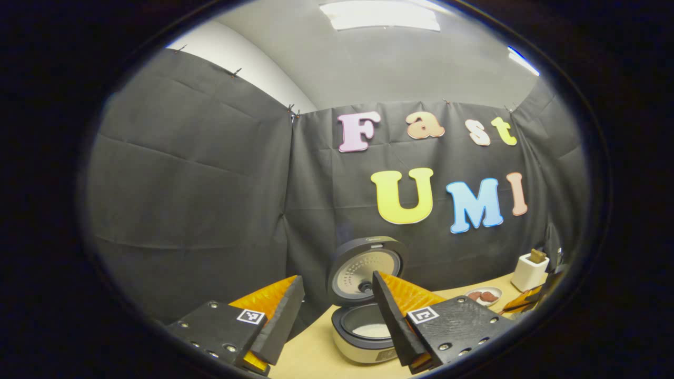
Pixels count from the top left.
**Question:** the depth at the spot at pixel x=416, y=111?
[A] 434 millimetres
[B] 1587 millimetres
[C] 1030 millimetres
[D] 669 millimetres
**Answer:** C

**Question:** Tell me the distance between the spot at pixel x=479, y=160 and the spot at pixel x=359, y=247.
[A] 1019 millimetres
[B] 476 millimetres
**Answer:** A

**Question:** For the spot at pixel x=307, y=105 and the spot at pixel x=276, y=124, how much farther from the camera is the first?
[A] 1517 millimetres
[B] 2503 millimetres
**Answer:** A

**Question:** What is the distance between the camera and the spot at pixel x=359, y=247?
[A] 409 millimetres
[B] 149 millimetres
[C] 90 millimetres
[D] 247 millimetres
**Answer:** A

